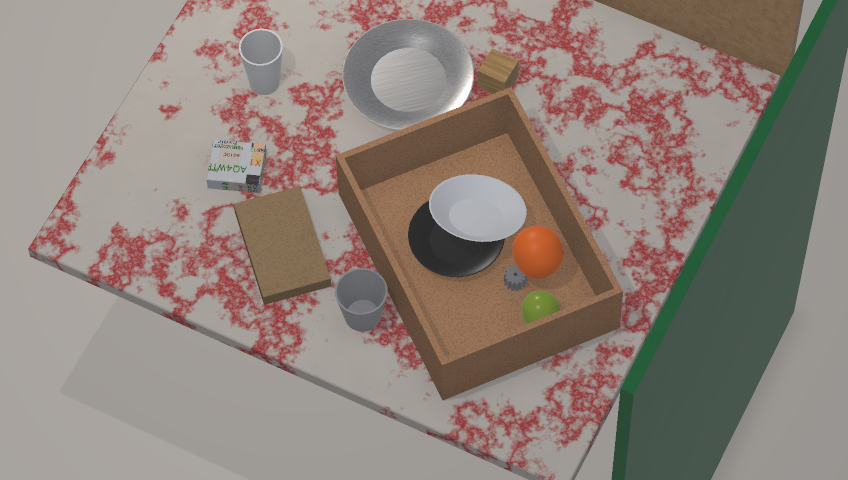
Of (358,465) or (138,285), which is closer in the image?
(138,285)

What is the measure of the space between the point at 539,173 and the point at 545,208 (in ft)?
0.210

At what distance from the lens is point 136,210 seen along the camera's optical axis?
15.524 feet

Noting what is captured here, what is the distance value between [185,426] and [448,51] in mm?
969

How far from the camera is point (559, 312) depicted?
4.498 m

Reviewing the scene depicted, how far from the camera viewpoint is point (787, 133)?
4472 millimetres

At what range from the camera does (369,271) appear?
15.039 ft

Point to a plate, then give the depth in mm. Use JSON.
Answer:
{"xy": [477, 208], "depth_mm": 4684}

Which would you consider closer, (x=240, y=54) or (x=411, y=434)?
(x=240, y=54)

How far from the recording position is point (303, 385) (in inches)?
214.30

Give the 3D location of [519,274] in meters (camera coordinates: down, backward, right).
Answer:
(0.053, -4.636, 0.148)

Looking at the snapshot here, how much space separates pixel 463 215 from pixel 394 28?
0.383 metres

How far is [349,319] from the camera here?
458.4 cm

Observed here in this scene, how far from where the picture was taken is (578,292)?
15.244ft

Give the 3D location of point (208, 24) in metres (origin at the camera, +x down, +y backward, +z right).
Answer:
(-0.353, -4.901, -0.353)

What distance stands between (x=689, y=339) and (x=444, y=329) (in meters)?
0.428

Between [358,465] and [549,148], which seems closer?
[549,148]

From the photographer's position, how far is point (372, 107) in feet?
15.764
